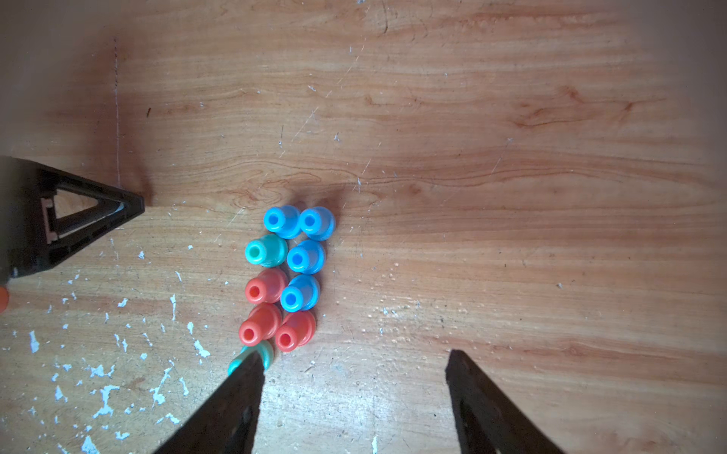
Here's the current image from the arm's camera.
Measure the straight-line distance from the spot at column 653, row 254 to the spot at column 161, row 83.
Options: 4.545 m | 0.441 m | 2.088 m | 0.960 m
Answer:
0.441 m
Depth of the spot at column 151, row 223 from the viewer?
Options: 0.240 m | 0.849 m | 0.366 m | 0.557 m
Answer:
0.240 m
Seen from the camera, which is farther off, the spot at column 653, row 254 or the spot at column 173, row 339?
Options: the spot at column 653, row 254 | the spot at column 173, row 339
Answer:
the spot at column 173, row 339
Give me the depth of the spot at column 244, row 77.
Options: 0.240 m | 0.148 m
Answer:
0.240 m
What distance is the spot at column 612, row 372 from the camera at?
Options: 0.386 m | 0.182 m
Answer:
0.182 m
